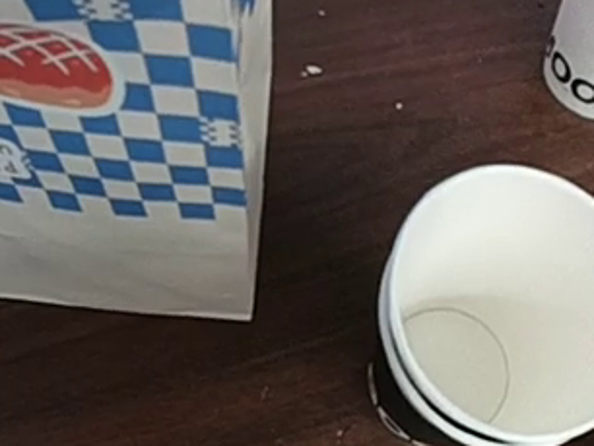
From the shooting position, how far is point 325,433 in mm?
291

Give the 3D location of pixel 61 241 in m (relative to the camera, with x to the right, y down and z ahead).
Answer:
(-0.092, 0.008, 0.243)

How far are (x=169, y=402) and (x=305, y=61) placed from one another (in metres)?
0.212

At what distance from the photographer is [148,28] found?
0.143m

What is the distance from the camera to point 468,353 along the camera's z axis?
0.956 ft

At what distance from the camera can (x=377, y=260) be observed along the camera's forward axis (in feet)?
1.082

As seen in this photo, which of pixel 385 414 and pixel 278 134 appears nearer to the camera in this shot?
pixel 385 414

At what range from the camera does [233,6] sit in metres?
0.144

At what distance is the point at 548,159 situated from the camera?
360 millimetres

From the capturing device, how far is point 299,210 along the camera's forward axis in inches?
13.39

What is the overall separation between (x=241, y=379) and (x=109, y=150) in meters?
0.151

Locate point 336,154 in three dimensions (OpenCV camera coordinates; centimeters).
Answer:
(2.2, -3.8, 35.6)

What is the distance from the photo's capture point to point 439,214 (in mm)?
212

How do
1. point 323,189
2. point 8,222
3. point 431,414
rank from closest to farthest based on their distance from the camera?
point 431,414
point 8,222
point 323,189

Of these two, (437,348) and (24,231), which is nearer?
(24,231)

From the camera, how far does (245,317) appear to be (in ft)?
1.011

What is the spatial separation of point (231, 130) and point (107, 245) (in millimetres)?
94

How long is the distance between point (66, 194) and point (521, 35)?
31.6 cm

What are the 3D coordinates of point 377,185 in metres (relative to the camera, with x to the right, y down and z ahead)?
(0.043, -0.020, 0.348)

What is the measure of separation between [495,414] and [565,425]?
9.1 cm

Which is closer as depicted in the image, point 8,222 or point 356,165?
point 8,222

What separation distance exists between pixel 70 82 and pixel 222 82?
0.133 feet

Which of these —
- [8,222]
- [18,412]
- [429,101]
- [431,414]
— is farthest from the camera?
[429,101]
